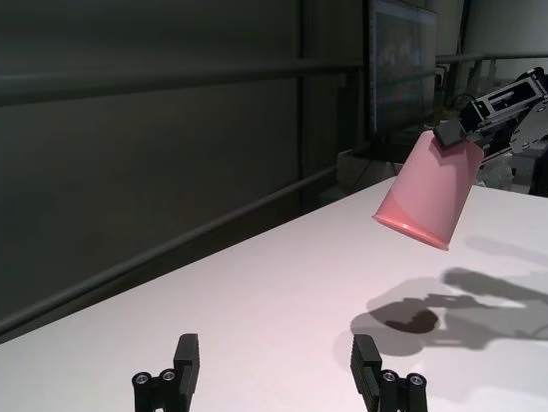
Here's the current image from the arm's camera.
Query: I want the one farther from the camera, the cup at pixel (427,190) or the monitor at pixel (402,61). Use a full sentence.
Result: Comparing the monitor at pixel (402,61) and the cup at pixel (427,190), the more distant object is the monitor.
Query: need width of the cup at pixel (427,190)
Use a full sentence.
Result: To grasp the cup at pixel (427,190), the gripper must open about 5.4 centimeters.
